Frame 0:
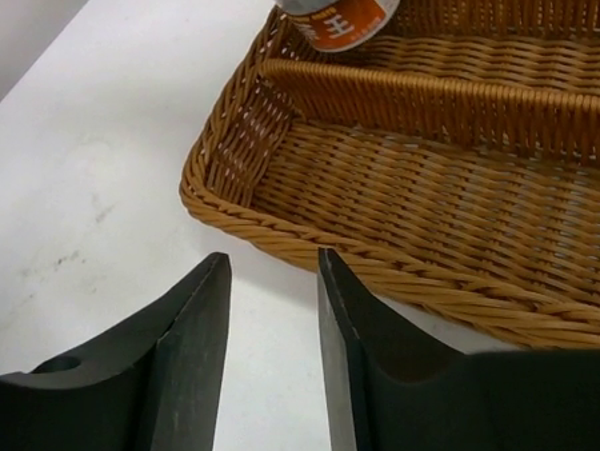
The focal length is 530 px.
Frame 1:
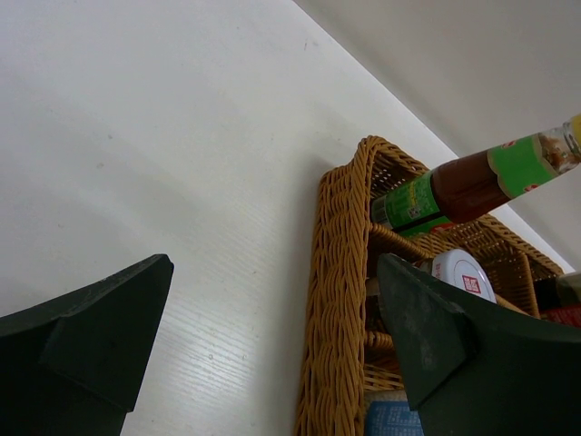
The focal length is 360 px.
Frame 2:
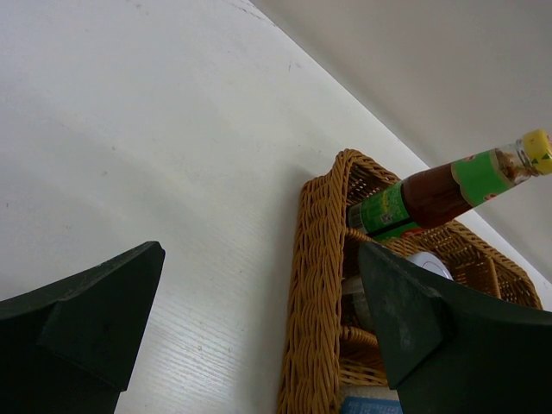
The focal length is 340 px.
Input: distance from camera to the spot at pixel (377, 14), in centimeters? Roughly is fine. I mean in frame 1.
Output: 47
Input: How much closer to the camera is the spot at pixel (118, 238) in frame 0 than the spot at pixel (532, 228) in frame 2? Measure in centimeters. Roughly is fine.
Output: 27
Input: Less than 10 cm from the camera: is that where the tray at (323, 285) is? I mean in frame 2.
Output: no
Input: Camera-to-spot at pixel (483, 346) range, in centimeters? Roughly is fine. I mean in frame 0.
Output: 25
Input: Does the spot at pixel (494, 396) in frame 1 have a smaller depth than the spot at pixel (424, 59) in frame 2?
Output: yes
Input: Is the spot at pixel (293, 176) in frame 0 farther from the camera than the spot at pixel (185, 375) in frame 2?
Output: yes
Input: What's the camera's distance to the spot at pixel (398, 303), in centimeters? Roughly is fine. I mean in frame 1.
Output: 12
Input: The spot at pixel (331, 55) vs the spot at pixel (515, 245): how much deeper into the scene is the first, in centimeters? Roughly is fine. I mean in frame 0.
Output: 10
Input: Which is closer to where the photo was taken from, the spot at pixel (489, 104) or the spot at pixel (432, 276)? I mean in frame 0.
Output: spot at pixel (432, 276)
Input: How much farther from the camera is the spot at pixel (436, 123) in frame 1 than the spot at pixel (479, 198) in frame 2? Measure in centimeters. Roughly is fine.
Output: 30
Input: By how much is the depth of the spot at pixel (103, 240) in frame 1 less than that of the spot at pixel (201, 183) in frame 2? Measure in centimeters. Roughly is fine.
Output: 8
